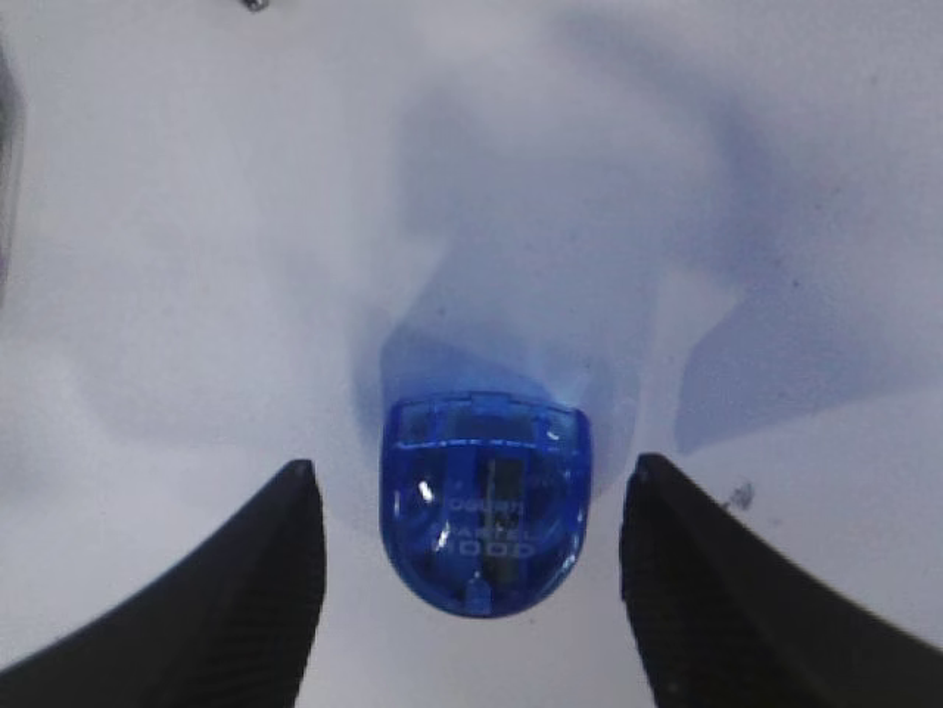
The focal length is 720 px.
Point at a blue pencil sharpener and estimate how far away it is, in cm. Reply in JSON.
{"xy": [485, 503], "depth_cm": 12.4}
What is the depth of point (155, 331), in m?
0.134
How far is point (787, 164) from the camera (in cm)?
11.7
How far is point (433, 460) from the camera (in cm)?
12.3
